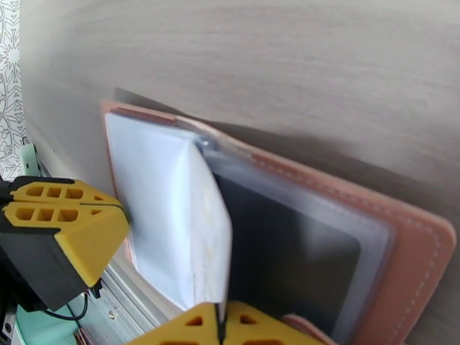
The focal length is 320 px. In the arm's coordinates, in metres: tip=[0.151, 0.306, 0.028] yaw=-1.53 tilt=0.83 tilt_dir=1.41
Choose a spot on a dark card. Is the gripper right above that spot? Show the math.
Dark card: pixel (288, 251)
Going straight down, the gripper lands at: (258, 301)
Offset right in the image: about 0.009 m
Offset up in the image: about 0.025 m
Image right, in the arm's axes = (cos(yaw), sin(yaw)) = (cos(-1.53), sin(-1.53)) = (0.041, -0.999)
Image up, in the arm's axes = (-sin(yaw), cos(yaw)) = (0.999, 0.041)
Move = offset right * image right + offset up * image up = 0.009 * (0.041, -0.999) + 0.025 * (0.999, 0.041) = (0.025, -0.008) m
New position = tip + move = (0.151, 0.306) + (0.025, -0.008) = (0.176, 0.298) m
Length of the move = sqrt(0.025^2 + (-0.008)^2) = 0.026 m
Lined up (within 0.02 m)? 0.026 >= 0.02, so no
